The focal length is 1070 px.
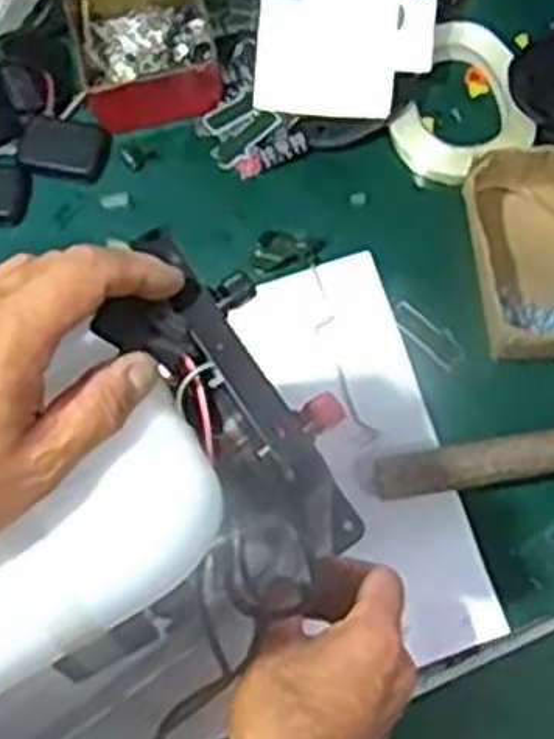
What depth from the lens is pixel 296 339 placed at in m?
0.732

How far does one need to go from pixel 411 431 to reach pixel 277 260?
153 mm

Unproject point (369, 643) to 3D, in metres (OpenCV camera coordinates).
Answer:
(0.046, 0.132, 0.533)

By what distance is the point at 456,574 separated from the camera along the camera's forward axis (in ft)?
2.228

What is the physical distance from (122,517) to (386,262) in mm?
362

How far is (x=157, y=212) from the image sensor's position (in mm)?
764

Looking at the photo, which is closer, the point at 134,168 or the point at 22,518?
the point at 22,518

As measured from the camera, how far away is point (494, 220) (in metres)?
0.750

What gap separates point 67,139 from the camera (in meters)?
0.781

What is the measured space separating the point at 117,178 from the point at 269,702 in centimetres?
40.1

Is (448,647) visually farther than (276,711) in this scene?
Yes

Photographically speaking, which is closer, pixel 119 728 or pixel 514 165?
pixel 119 728

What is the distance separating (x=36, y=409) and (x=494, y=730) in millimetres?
1088

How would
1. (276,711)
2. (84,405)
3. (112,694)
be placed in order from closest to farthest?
1. (84,405)
2. (276,711)
3. (112,694)

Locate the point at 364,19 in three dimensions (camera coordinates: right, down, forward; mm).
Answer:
(64, -257, 767)

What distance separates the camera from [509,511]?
2.309 ft

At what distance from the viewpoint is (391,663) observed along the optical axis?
0.532 m

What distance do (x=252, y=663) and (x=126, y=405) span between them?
6.82 inches

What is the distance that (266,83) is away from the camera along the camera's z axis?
774 mm

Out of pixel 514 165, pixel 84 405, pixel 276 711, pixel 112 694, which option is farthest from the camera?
pixel 514 165

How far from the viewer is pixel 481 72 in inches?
30.51

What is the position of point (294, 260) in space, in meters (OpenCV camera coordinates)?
(0.013, -0.076, 0.745)

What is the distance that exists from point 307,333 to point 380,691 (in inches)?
10.81
